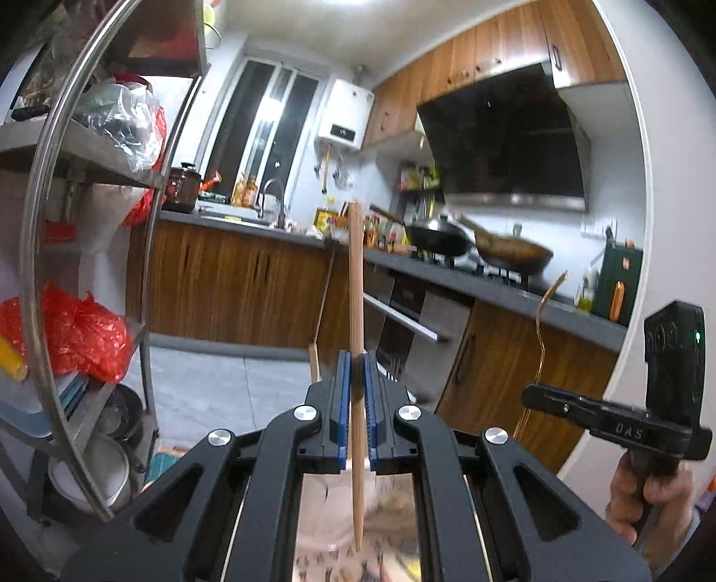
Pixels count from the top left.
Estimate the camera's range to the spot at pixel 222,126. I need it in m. 1.70 m
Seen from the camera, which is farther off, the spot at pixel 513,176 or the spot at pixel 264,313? the spot at pixel 264,313
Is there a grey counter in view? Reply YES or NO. YES
